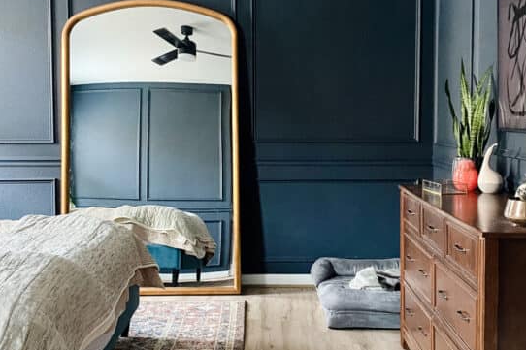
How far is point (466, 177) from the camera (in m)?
3.408
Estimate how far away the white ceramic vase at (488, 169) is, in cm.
322.9
